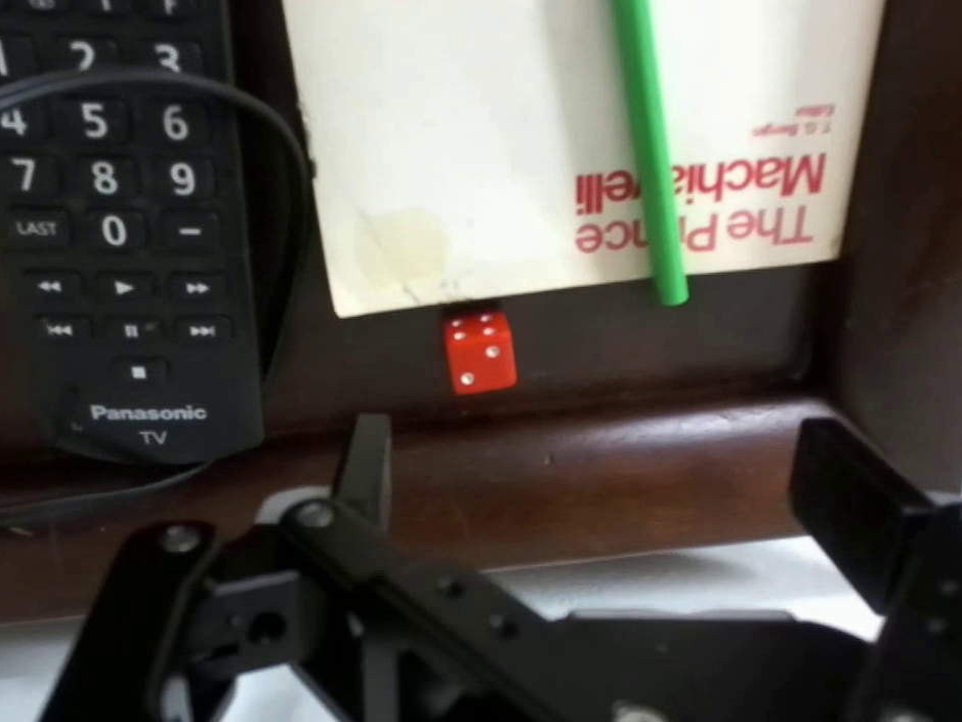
the die width, estimated (metres): 0.017
more distant: the Panasonic remote or the table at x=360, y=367: table
the die at x=479, y=353 to the Machiavelli book at x=462, y=138 dist (metres): 0.052
